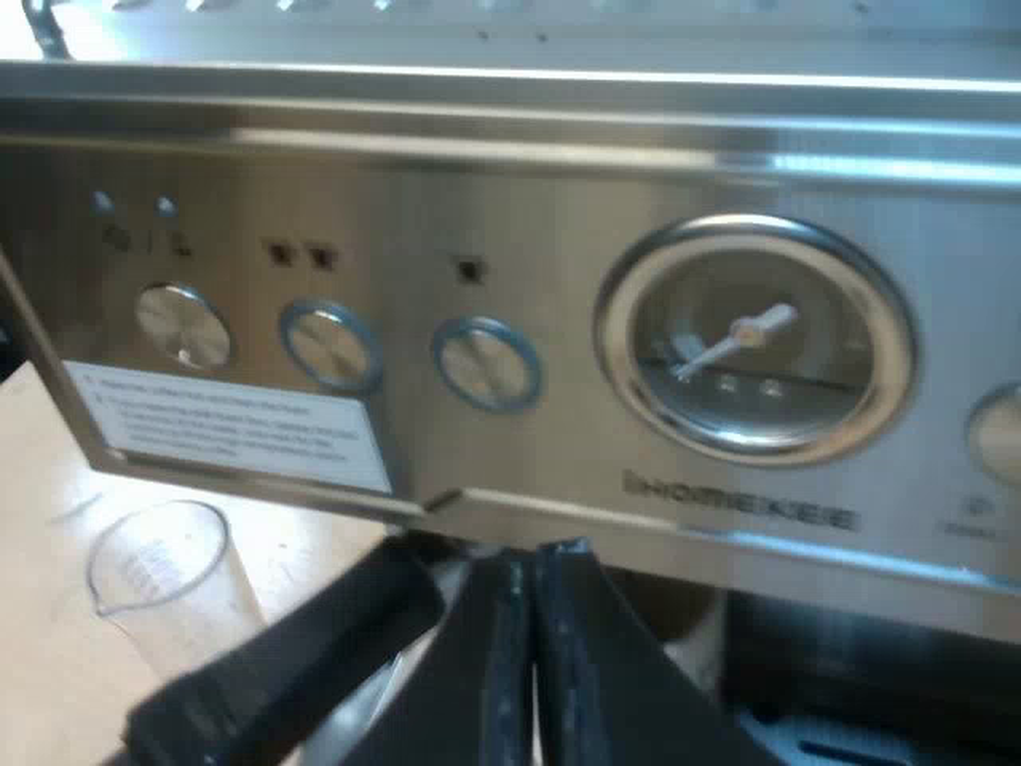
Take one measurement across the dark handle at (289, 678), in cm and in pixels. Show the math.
Physical size ≈ 2.5 cm
Edges: (260, 633), (319, 724)
Apparent size = sqrt((319 - 260)^2 + (724 - 633)^2) = 108 px
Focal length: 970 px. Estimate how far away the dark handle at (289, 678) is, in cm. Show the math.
Distance from the camera = focal length * physical size / apparent size = 970 * 2.5 / 108 = 22.5 cm
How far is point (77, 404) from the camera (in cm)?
21.7
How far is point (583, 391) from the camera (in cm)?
17.1
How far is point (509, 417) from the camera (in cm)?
18.0
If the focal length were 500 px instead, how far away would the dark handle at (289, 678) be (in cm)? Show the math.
Distance from the camera = focal length * physical size / apparent size = 500 * 2.5 / 108 = 11.6 cm
